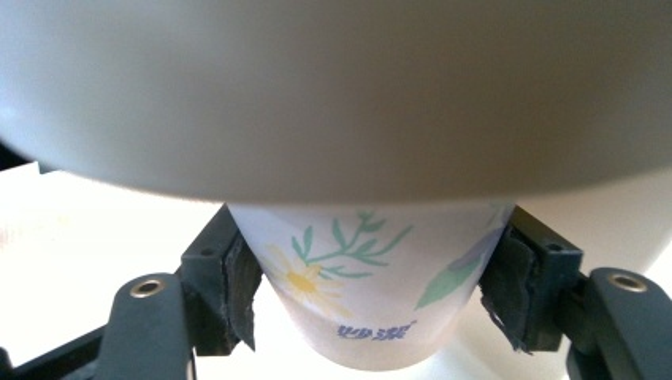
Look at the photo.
<question>Measure how much further back point 156,244 is relative to point 598,298. (Unit: inches) Digits only.</question>
<answer>7.8</answer>
<question>Measure how much further back point 22,239 is relative to point 526,241. (Unit: inches) Digits only.</question>
<answer>7.5</answer>
<question>Measure how much further back point 32,290 is relative to the paper cup @ 360,285. (Unit: inches) Digits only.</question>
<answer>6.5</answer>
